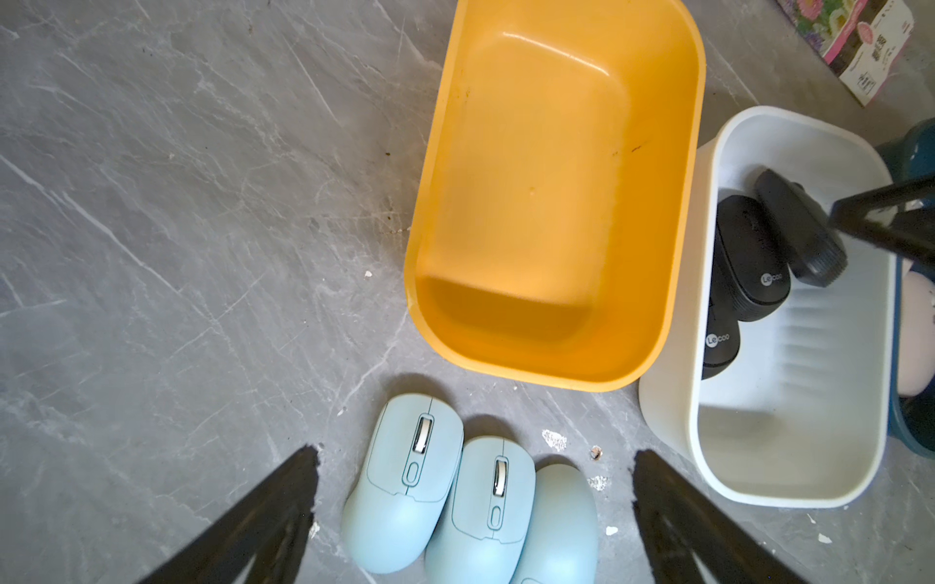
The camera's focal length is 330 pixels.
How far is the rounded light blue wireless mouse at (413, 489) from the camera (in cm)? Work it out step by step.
Real size ≈ 5.4 cm
Opposite edges: (362, 469), (444, 501)
Size in the image = √((444 − 362)² + (501 − 469)²) = 88 px
Distance = focal length × real size ÷ size in the image = 330 × 5.4 ÷ 88 = 20.3 cm
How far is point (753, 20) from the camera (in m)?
0.31
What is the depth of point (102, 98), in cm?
20.2
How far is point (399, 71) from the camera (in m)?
0.24
